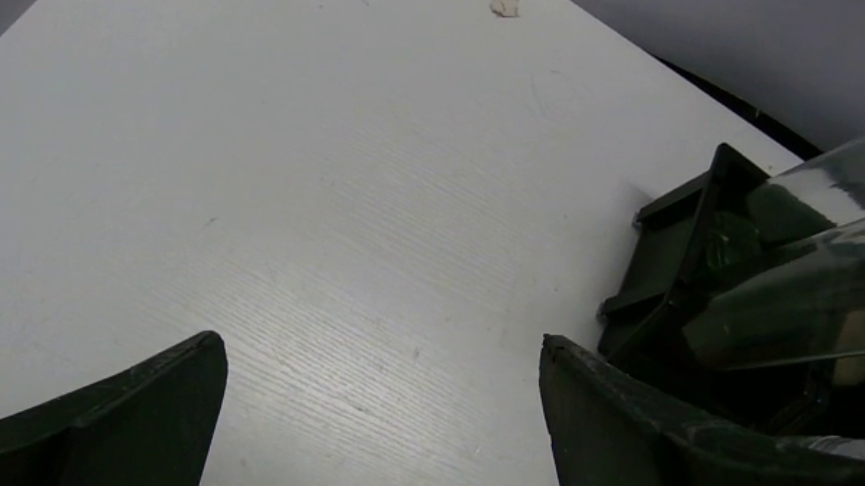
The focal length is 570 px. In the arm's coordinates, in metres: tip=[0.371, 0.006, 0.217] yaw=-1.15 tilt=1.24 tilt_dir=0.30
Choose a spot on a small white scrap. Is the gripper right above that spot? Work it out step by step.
Small white scrap: at (505, 5)
Spot straight below the gripper: (277, 418)
Gap right in the image ≈ 0.161 m
Gap up in the image ≈ 0.344 m
Image right, in the arm's axes = (cos(yaw), sin(yaw)) = (cos(-1.15), sin(-1.15)) = (0.408, -0.913)
Image up, in the arm's axes = (-sin(yaw), cos(yaw)) = (0.913, 0.408)
Move = gap right * image right + gap up * image up = 0.161 * (0.408, -0.913) + 0.344 * (0.913, 0.408) = (0.380, -0.007) m
Target = tip + move = (0.371, 0.006) + (0.380, -0.007) = (0.751, -0.001) m
Distance to move = sqrt(0.380^2 + (-0.007)^2) = 0.380 m
Lined up (within 0.02 m)? 0.380 >= 0.02, so no
